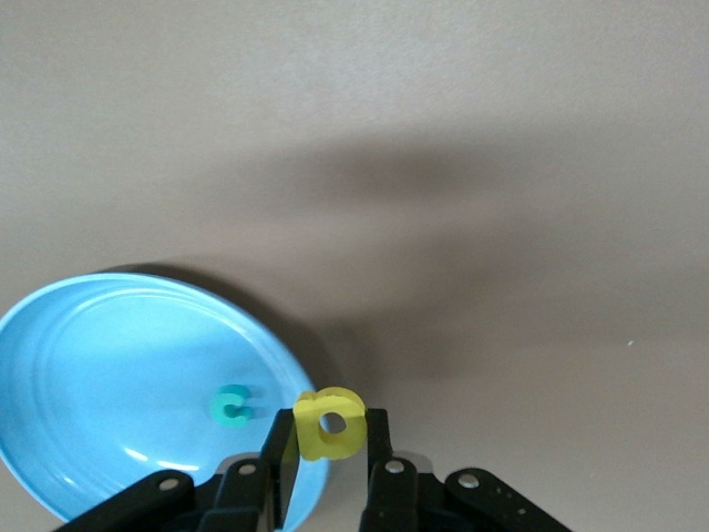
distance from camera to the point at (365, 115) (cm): 19.6
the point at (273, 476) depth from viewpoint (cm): 12.3
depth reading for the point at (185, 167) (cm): 20.9
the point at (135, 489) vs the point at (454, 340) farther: point at (454, 340)
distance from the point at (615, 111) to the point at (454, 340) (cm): 13.2
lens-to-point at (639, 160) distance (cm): 19.5
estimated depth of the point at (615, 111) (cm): 18.8
